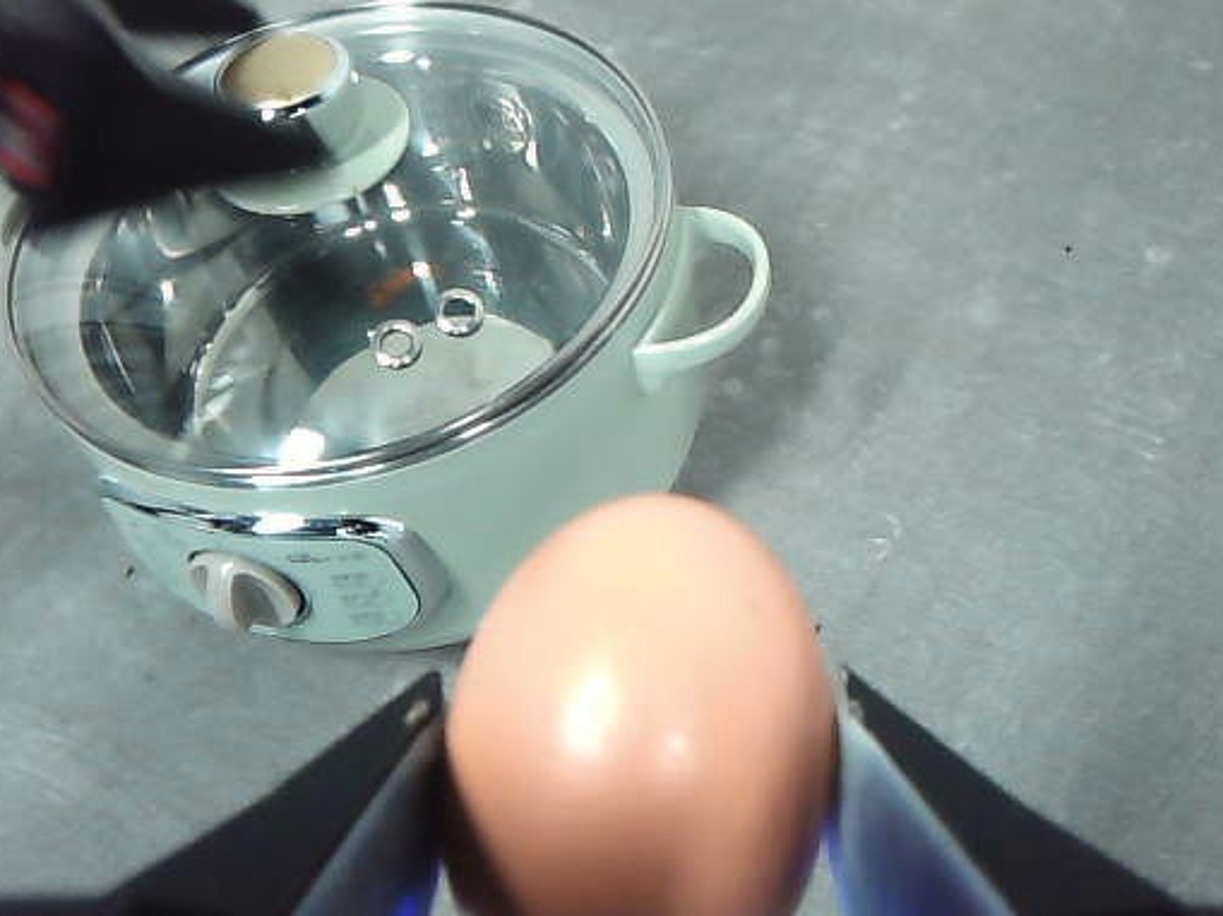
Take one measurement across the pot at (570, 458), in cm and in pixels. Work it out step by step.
True size: about 23.6 cm
Opposite edges: (108, 512), (649, 108)
Size in the image = sqrt((649 - 108)^2 + (512 - 108)^2) = 675 px
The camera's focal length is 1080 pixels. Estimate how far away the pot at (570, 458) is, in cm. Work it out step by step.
Distance = focal length * true size / size in the image = 1080 * 23.6 / 675 = 37.8 cm
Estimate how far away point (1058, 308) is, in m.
0.505
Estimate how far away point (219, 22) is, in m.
0.388
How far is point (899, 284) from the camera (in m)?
0.523
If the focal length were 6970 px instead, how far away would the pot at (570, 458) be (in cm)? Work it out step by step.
Distance = focal length * true size / size in the image = 6970 * 23.6 / 675 = 243.7 cm
